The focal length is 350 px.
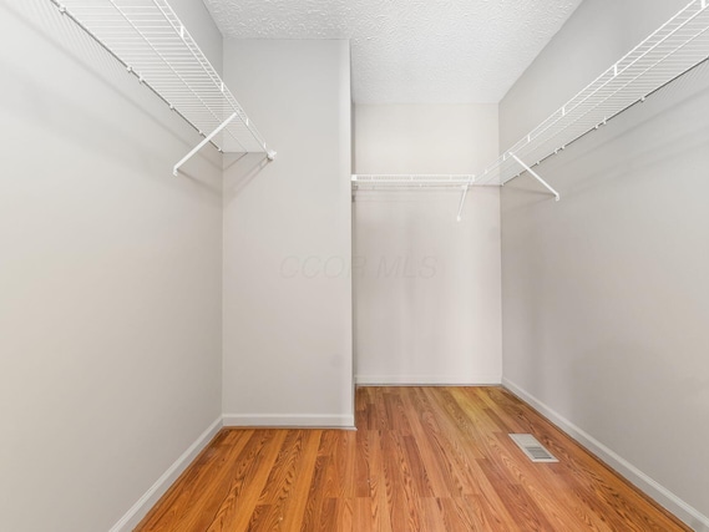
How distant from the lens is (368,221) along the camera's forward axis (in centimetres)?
319

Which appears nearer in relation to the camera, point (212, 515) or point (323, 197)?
point (212, 515)

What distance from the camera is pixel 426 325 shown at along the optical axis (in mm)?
3177

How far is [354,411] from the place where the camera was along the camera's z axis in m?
2.47

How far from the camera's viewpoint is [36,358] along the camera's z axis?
3.28 ft

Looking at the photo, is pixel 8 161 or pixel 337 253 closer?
pixel 8 161

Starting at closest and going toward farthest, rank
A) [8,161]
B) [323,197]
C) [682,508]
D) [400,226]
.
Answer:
1. [8,161]
2. [682,508]
3. [323,197]
4. [400,226]

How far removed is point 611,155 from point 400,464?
1.93 meters

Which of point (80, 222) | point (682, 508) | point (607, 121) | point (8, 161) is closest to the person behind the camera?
point (8, 161)

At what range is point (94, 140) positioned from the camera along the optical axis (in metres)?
1.21

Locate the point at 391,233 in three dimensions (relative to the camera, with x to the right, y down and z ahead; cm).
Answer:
(34, -29, 319)

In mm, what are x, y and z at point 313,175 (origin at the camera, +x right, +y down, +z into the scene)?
(-273, -607, 2352)

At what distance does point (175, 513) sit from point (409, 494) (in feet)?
3.32

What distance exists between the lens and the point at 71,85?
1.12m

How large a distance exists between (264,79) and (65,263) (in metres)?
1.80

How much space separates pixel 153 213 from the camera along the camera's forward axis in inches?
61.0

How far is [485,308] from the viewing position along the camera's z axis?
319 cm

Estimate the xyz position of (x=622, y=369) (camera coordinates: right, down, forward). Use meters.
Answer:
(1.31, 0.51, 1.71)

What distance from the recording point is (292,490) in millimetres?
1640

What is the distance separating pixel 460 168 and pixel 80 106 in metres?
2.83

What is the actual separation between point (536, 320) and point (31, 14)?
2.94 meters

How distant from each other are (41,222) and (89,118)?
407mm

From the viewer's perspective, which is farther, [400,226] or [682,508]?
[400,226]
